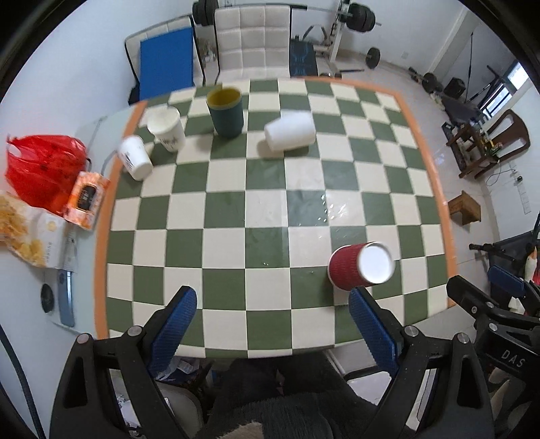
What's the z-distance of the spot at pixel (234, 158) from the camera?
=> It's 0.421 metres away.
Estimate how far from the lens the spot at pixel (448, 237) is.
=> It's about 0.390 metres away.
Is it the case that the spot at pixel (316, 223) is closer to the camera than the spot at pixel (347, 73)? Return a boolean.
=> True
